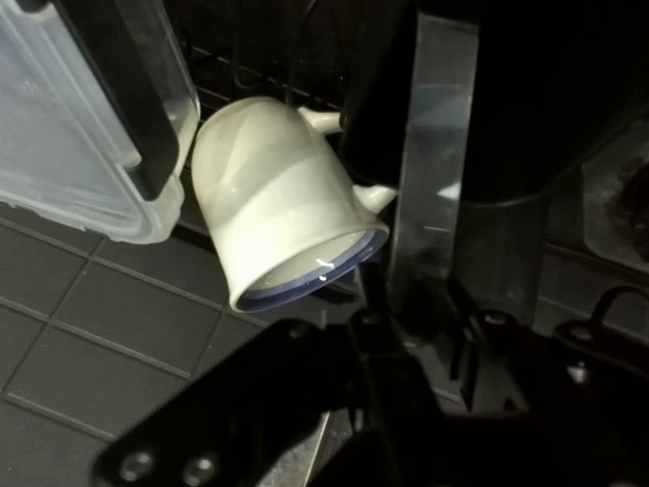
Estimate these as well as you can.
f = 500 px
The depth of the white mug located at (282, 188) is 23.3 centimeters.
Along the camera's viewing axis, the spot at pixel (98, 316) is 31.8 centimeters out.
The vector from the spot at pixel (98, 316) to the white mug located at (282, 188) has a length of 16.9 centimeters.
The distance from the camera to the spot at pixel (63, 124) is 16.7 centimeters.
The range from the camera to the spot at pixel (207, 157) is 25.2 centimeters.
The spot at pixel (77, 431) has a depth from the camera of 28.7 centimeters.
